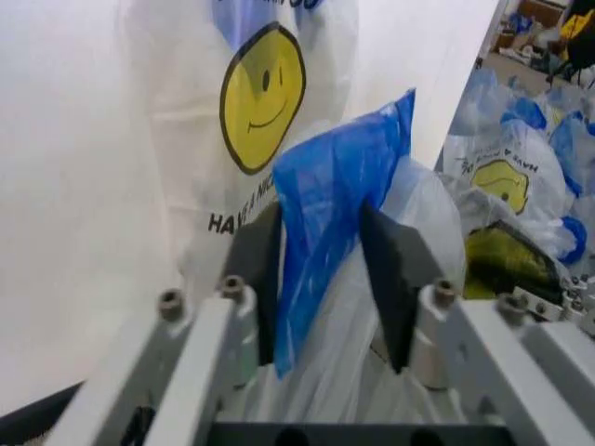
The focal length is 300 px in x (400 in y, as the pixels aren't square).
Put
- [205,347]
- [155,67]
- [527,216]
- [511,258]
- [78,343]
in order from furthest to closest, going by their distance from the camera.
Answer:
[527,216] → [78,343] → [155,67] → [511,258] → [205,347]

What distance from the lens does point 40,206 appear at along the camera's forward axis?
12.64 inches

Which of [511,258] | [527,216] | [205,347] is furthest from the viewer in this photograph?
[527,216]

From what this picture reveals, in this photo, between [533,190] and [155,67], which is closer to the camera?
[155,67]

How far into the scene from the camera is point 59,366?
0.401 metres

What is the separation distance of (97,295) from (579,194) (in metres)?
0.918

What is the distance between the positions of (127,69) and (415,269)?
0.306 metres

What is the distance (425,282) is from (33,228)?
40.0 centimetres

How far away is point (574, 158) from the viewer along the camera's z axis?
0.696 meters

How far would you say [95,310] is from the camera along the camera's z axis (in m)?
0.393

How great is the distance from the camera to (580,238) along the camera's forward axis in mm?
593

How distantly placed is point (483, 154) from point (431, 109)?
0.179 m

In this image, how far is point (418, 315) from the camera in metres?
0.091

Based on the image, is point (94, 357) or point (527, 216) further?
point (527, 216)

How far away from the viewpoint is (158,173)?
13.38 inches

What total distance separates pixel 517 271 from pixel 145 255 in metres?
0.401

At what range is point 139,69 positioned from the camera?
0.943 feet

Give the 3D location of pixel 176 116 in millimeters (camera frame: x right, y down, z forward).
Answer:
(-119, -80, 300)

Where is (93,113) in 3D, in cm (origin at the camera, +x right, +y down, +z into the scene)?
(-20.9, -8.5, 30.9)

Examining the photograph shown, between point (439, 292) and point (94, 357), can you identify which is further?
point (94, 357)

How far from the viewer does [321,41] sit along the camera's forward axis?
1.209 feet

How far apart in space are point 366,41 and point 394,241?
0.395m

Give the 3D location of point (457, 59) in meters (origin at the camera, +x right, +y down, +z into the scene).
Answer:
(0.293, -0.224, 0.544)
